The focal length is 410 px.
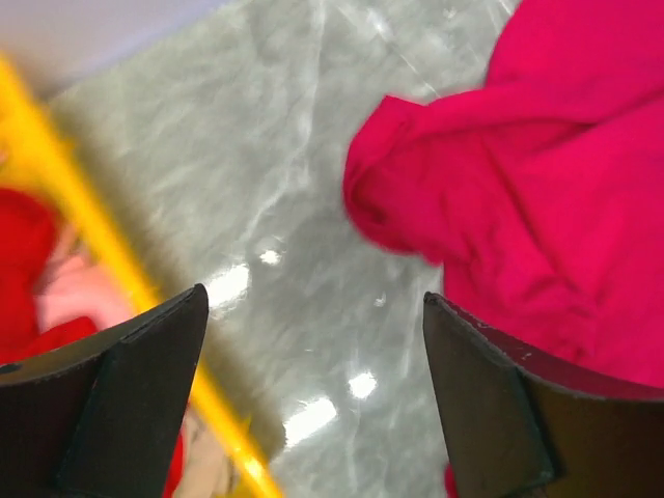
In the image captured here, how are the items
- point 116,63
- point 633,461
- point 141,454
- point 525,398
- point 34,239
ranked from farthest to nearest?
point 116,63
point 34,239
point 141,454
point 525,398
point 633,461

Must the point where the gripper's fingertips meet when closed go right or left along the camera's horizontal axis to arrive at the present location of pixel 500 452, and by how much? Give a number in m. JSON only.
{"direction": "right", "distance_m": 0.040}

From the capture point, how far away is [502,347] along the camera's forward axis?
0.092 metres

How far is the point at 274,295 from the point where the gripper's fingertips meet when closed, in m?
0.185

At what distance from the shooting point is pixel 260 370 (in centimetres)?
32.9

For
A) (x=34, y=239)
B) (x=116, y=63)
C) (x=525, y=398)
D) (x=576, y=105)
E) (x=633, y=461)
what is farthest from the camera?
(x=576, y=105)

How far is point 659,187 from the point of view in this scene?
357 millimetres

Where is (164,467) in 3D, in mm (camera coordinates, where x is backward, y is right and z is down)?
(-111, -46, 60)

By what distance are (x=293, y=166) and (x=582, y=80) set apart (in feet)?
0.864

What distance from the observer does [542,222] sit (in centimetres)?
34.4

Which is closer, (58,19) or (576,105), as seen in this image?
(58,19)

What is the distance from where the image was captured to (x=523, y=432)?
7.1 cm

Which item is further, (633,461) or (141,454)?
(141,454)

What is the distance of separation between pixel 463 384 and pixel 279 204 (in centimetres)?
24.8

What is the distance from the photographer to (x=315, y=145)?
1.086ft

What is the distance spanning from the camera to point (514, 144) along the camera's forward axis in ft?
1.126

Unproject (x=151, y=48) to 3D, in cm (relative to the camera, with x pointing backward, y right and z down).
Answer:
(-31.8, -14.1, -16.1)

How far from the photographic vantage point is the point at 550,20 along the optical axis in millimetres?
346

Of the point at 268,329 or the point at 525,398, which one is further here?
the point at 268,329

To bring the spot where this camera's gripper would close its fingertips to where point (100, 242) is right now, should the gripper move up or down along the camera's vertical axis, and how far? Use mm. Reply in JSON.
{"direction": "up", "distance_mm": 24}

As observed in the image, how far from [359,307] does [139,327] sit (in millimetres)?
246

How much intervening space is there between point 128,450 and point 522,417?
8.4 cm

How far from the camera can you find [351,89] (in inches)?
13.13

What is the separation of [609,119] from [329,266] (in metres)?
0.279

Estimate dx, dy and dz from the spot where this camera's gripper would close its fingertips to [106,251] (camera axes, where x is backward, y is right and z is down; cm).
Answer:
(-10.8, -13.7, -1.8)

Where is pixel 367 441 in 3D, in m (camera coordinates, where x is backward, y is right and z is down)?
(-0.338, 0.031, 0.159)

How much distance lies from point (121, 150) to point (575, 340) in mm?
412
